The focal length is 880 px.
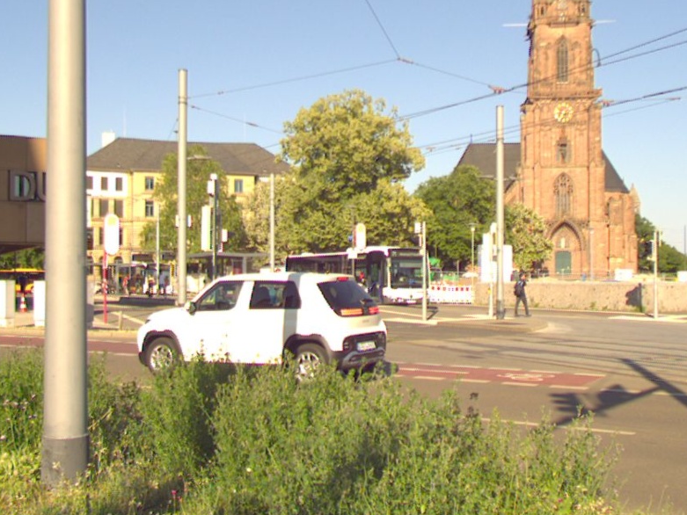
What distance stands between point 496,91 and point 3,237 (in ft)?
87.4

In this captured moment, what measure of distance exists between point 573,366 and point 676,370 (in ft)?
5.54

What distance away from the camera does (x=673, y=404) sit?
423 inches

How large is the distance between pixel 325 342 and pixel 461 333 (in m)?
15.5

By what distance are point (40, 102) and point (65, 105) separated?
16 cm

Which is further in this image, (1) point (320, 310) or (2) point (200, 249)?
(2) point (200, 249)

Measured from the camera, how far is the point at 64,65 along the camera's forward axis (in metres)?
5.64

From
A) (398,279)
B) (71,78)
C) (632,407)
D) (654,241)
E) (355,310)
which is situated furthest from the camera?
(398,279)

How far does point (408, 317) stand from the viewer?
12.2m

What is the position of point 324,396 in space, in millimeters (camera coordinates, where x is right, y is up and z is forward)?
(-263, -1758, 11382)

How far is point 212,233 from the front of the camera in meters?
27.9

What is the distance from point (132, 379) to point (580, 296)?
3940cm

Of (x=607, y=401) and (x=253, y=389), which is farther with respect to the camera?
(x=607, y=401)

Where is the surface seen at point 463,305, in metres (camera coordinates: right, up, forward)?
(7.37, -2.91, 54.83)

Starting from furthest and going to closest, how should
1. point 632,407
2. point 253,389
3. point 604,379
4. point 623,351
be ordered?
point 623,351, point 604,379, point 632,407, point 253,389

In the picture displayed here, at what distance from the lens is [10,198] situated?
3830cm

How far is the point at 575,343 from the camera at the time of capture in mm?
22389

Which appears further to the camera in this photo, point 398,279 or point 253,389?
point 398,279

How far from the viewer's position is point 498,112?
30236 millimetres

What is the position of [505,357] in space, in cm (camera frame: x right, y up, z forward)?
(321, -194, 1773)

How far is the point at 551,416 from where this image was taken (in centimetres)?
983

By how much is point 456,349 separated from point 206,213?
11080mm

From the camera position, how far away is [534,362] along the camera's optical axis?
16.5 metres
